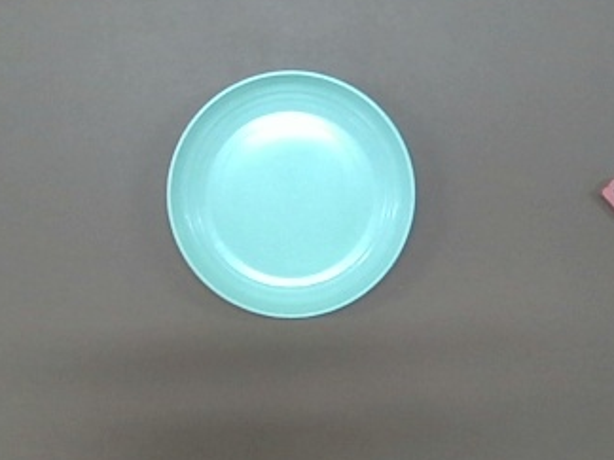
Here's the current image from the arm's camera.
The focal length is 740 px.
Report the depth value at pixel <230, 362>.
Pixel <230, 362> sits about 62.3 cm away.
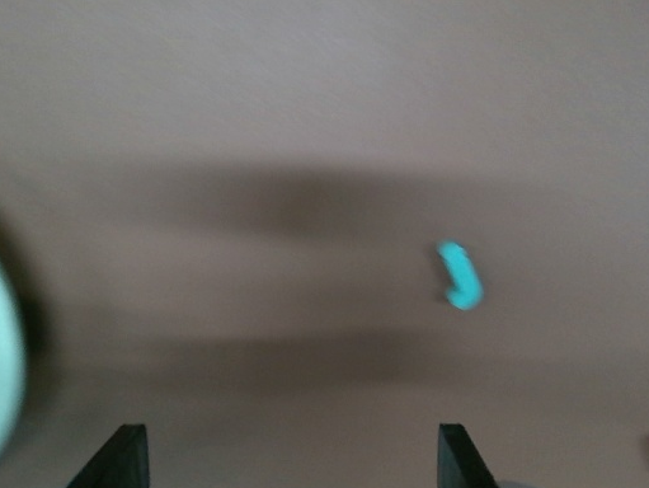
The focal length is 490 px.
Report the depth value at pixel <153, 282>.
Pixel <153, 282> sits about 23.7 cm away.
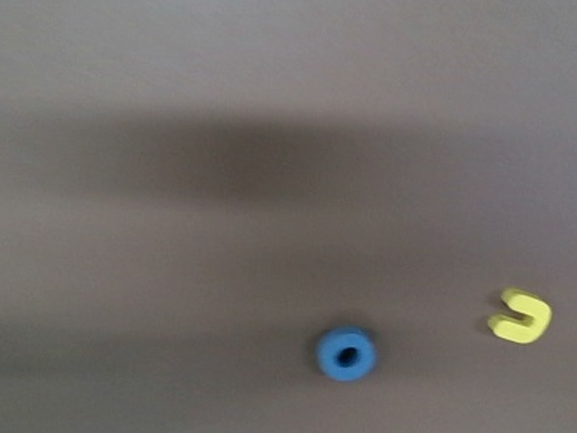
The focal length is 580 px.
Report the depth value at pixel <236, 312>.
Pixel <236, 312> sits about 25.0 cm away.
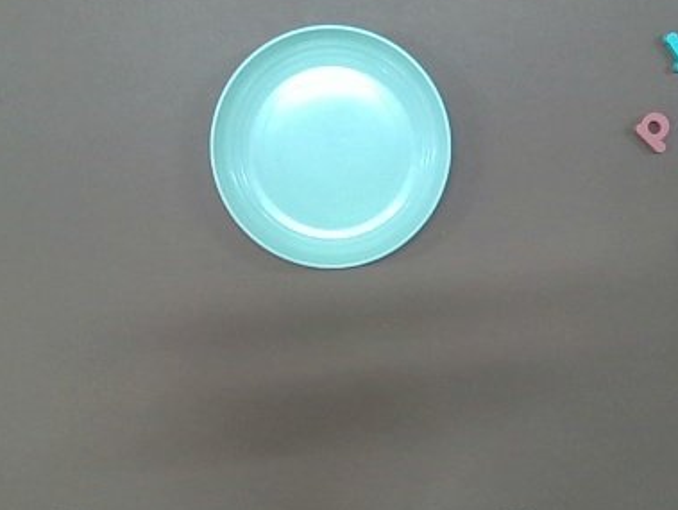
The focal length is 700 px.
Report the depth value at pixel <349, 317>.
Pixel <349, 317> sits about 62.0 cm away.
